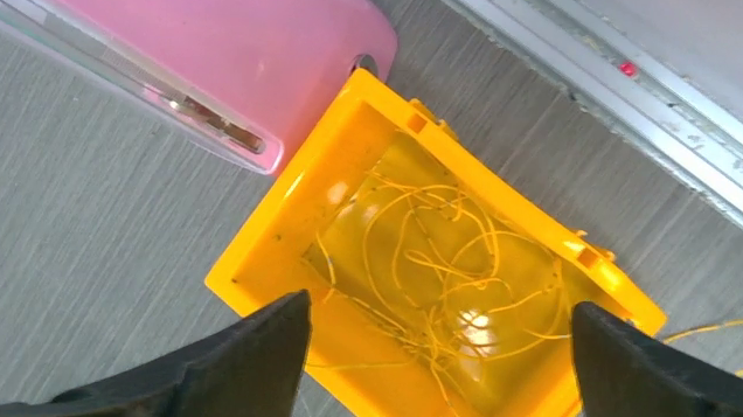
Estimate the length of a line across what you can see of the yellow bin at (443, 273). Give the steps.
Real size ≈ 17.7 cm
Edge pixels: (289, 164), (574, 415)
Apparent size = √((574 - 289)² + (415 - 164)²) = 380 px
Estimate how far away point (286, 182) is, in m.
0.220
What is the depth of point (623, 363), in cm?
10.7
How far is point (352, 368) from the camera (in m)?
0.228
